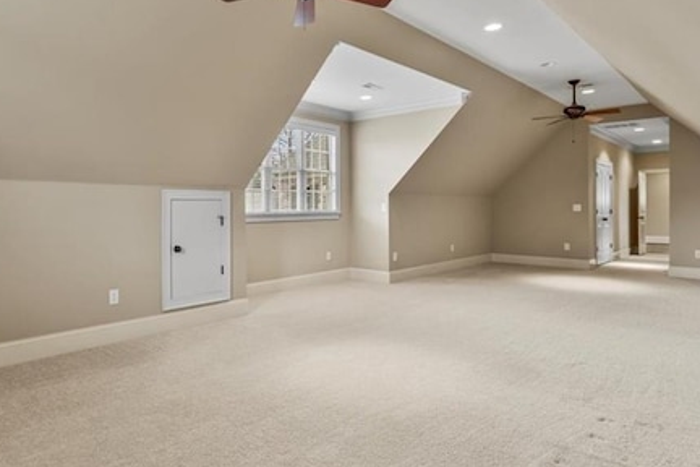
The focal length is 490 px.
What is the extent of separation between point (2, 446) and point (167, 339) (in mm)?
1976

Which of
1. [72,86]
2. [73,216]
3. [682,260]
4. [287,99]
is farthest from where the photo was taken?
[682,260]

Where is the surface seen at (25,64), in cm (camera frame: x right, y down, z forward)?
(-208, -108, 282)

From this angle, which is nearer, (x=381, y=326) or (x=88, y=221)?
(x=88, y=221)

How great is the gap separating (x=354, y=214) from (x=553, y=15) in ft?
13.5

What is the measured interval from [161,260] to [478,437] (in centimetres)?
315

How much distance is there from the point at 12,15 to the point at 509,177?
9062 millimetres

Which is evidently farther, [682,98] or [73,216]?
[682,98]

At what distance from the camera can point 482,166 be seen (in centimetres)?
875

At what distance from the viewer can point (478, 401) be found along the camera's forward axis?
10.2 feet

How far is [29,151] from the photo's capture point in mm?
3325

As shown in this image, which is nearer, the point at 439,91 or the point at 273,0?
the point at 273,0

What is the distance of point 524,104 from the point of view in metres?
7.63

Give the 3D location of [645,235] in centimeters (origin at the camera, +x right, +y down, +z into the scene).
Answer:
(785, 1, 1436)

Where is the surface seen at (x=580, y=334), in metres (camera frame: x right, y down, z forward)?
(2.04, 0.89, 4.76)

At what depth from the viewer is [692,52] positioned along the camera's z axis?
281 cm

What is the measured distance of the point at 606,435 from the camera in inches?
108

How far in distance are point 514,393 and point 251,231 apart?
12.8ft

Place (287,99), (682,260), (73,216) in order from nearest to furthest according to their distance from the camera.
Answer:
(73,216), (287,99), (682,260)

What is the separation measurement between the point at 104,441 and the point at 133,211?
2382mm

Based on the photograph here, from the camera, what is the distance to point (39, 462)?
214 centimetres

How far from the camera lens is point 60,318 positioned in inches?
148

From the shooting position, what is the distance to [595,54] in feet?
18.5
